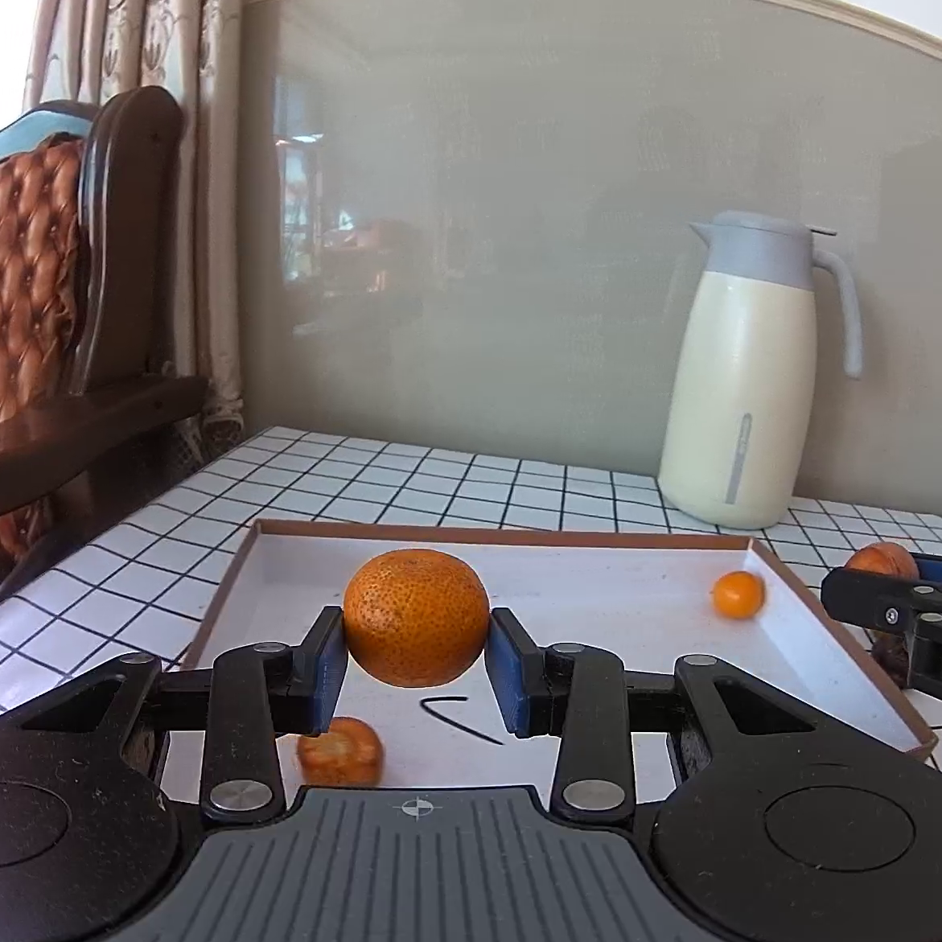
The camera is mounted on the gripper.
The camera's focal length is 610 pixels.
**Is the breadth of the orange @ [416, 609] smaller than 50 mm? Yes or no?**
yes

**Figure out whether the orange @ [416, 609] or the white tray is nearer the camera.**
orange

